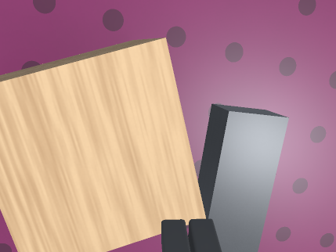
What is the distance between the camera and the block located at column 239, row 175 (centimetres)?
16.4 centimetres

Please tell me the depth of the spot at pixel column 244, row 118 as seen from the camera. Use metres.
0.159 metres

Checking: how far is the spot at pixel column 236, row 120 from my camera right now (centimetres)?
15.8 centimetres

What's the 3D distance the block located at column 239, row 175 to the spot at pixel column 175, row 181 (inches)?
2.3 inches

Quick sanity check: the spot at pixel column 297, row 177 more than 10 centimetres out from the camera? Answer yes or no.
yes

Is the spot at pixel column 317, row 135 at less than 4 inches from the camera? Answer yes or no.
no

